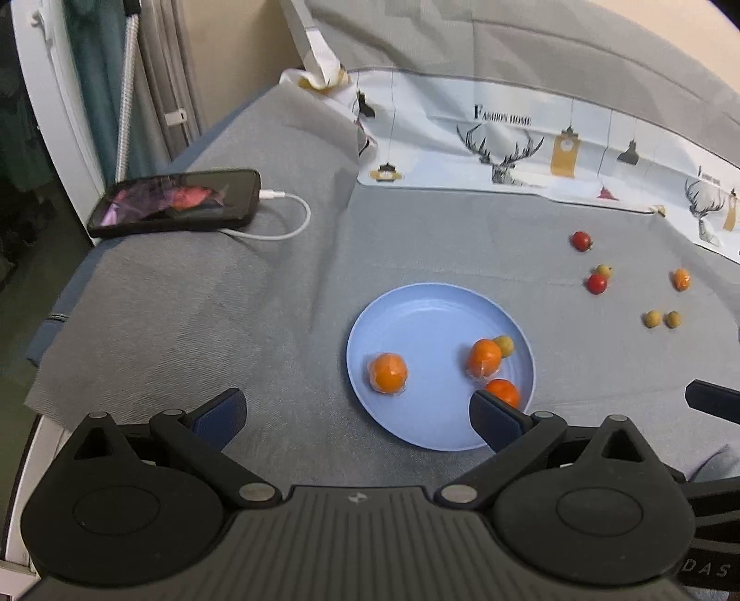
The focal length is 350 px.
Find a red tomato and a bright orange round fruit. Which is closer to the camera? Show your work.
Red tomato: pixel (582, 241), depth: about 46.4 cm
Bright orange round fruit: pixel (386, 370), depth: about 30.7 cm
Comparison: 30.7 < 46.4
Closer: bright orange round fruit
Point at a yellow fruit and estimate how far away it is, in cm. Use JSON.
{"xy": [504, 343], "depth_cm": 34.0}
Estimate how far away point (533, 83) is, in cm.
49.3
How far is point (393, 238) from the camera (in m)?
0.48
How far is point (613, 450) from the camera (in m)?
0.07
